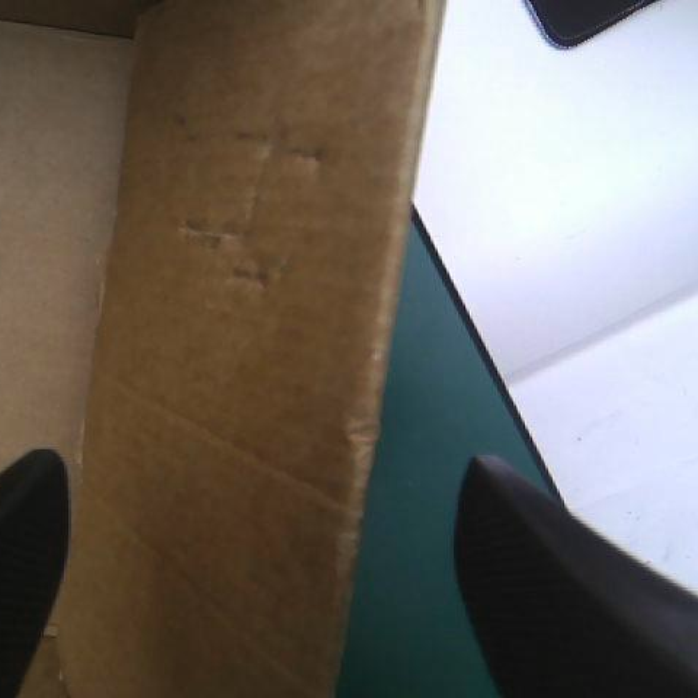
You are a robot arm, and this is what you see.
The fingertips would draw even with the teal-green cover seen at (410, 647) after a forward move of 71 mm.
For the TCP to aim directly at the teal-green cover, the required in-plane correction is 47 mm right and 103 mm down.
